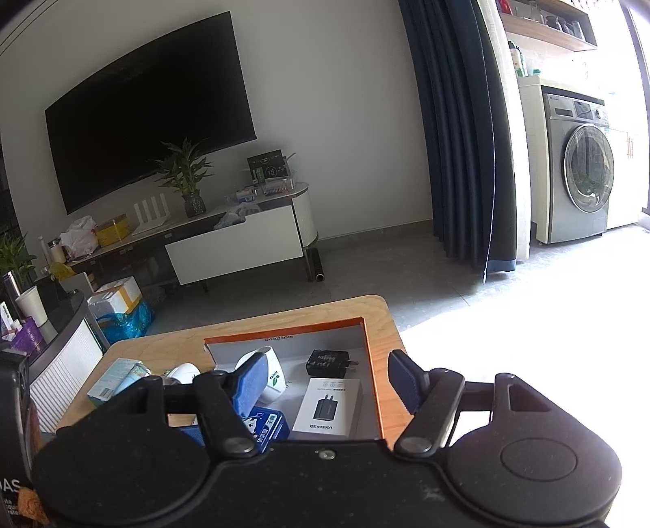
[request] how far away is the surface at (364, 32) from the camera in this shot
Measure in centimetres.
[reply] 117.0 cm
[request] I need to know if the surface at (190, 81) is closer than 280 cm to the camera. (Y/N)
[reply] Y
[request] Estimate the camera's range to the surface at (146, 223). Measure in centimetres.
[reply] 150.0 cm
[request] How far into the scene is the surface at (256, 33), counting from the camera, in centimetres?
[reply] 114.5 cm
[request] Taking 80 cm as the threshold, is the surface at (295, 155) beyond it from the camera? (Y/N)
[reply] Y
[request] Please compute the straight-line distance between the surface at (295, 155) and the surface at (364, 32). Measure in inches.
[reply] 31.6 in
